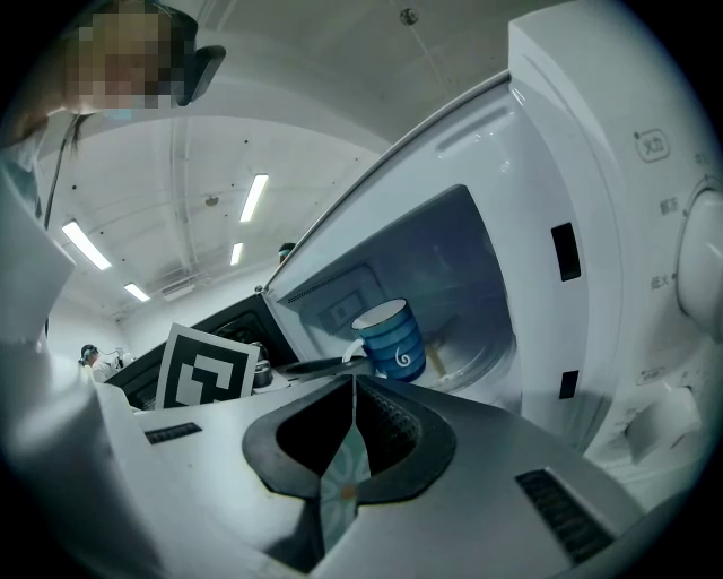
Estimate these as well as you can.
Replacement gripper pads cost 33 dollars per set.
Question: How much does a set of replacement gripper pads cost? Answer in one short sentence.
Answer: A set of replacement gripper pads costs 33 dollars.

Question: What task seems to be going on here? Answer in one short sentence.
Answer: A gripper seems to be putting a mug into a microwave or taking it out.

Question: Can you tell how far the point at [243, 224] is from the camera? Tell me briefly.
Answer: 3.72 metres from the camera.

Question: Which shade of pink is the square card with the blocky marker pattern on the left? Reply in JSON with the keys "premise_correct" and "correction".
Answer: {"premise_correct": false, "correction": "The marker card is black and white, not pink."}

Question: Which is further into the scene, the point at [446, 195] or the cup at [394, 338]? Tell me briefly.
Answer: the cup at [394, 338]

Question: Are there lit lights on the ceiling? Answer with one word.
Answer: Yes

